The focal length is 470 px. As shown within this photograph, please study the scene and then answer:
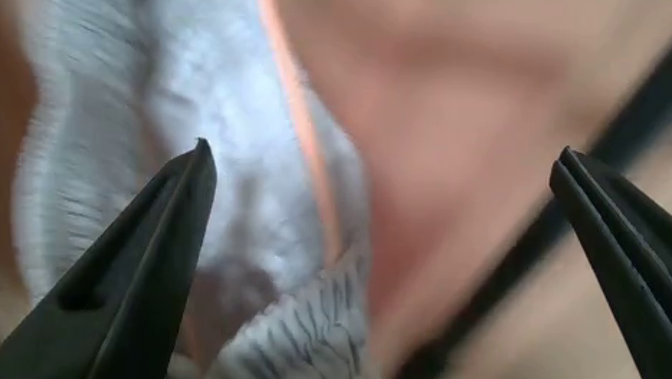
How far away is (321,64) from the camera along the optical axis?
0.388 m

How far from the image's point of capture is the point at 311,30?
37.2cm

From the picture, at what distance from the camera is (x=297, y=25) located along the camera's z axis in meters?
0.372

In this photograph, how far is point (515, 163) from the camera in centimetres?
41.8

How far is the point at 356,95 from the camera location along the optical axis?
0.400m

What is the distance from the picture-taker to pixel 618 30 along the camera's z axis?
1.042ft

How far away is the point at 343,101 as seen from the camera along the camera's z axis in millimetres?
407

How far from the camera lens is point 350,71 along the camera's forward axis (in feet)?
1.272
